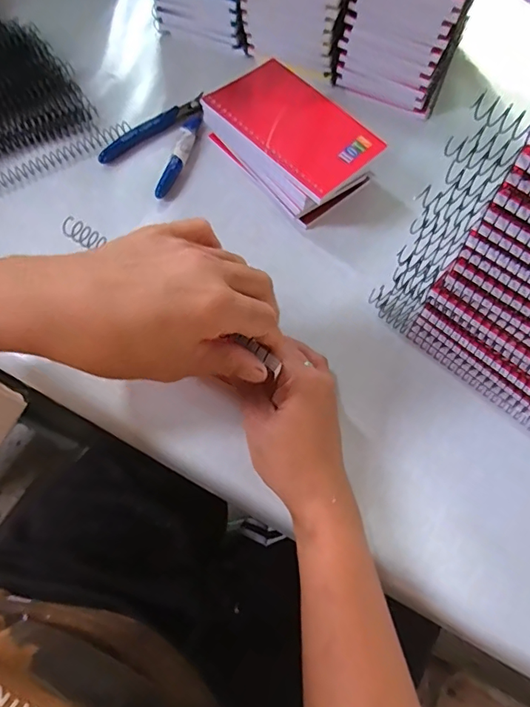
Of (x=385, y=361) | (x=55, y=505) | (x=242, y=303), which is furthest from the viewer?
(x=55, y=505)

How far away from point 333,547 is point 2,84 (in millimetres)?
474

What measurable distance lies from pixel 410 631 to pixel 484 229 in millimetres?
362

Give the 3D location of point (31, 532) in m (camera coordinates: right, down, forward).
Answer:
(-0.207, 0.158, 0.419)

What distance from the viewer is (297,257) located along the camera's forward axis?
0.40 m

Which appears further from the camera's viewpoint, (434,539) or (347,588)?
(434,539)

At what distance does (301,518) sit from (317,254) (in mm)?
217

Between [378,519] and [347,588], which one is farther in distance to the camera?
[378,519]

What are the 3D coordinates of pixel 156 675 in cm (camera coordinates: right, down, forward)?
(-7.8, 23.1, 34.0)

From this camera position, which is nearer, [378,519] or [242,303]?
[242,303]

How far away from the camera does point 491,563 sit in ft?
1.01

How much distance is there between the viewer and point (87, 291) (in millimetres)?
206

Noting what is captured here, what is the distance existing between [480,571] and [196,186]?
368 mm

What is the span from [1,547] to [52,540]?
4.0 cm

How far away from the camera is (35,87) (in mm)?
436

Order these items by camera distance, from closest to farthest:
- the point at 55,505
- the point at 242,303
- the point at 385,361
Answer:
1. the point at 242,303
2. the point at 385,361
3. the point at 55,505

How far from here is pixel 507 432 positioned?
1.119 ft

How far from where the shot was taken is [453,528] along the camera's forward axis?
31.5cm

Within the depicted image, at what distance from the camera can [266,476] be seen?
0.943 feet

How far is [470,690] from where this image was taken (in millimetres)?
813

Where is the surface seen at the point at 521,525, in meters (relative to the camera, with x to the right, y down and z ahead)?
(0.171, 0.115, 0.316)

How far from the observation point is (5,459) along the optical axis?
3.604ft

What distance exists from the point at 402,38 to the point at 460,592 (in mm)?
435
